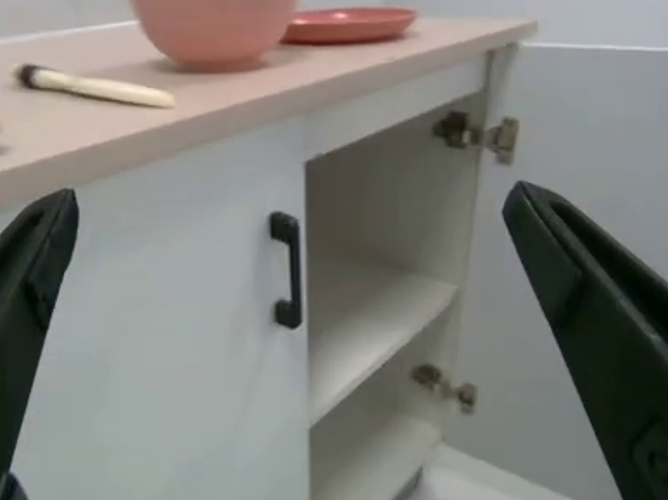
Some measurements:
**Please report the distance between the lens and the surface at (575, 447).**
That's 0.887 meters.

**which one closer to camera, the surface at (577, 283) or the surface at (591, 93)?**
The surface at (577, 283) is closer.

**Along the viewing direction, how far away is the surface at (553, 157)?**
I'd estimate 0.740 meters.

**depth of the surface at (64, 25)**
0.788 meters or so.

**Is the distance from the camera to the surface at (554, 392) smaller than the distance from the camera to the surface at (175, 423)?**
Nope

